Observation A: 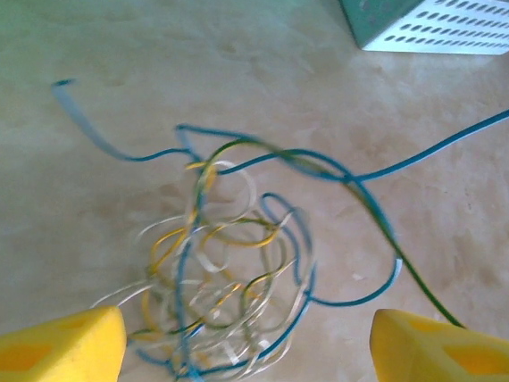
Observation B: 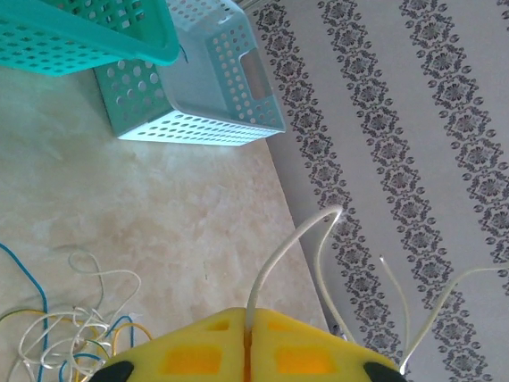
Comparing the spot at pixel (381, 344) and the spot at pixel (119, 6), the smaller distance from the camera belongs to the spot at pixel (119, 6).
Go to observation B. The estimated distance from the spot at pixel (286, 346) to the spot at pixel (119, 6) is 12 inches.
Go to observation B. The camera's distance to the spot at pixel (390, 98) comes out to 27 inches.
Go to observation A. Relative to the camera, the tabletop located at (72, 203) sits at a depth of 7 inches.
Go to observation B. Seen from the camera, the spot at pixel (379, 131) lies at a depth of 27 inches.
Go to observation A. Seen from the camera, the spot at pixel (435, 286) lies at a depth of 11 inches.
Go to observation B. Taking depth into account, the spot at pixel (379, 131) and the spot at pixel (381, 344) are 17 inches apart.
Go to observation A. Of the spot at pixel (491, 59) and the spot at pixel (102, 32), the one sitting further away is the spot at pixel (491, 59).
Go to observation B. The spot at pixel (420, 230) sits 26 inches from the camera.
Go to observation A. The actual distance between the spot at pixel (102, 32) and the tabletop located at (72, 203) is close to 4 inches.
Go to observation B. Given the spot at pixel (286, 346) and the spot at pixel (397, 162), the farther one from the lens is the spot at pixel (397, 162).
